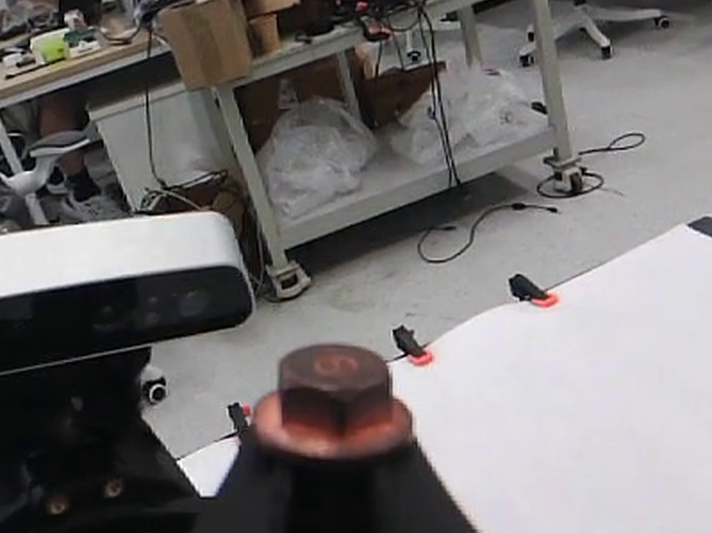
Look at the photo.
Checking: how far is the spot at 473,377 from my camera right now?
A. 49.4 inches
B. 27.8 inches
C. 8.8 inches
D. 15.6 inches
B.
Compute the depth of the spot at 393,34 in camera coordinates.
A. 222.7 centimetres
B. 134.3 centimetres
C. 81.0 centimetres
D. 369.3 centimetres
A.
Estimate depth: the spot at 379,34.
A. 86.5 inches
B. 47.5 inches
A.
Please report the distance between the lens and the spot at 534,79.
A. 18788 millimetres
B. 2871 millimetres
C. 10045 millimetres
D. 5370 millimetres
B.
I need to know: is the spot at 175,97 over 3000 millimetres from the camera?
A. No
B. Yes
A.
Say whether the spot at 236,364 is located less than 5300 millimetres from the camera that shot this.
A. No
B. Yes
B.
